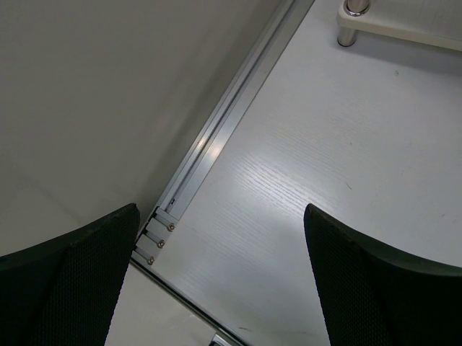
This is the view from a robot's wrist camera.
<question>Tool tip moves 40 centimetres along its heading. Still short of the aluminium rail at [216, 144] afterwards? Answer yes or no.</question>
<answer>No</answer>
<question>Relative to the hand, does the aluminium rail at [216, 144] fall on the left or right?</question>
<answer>Left for the aluminium rail at [216, 144].</answer>
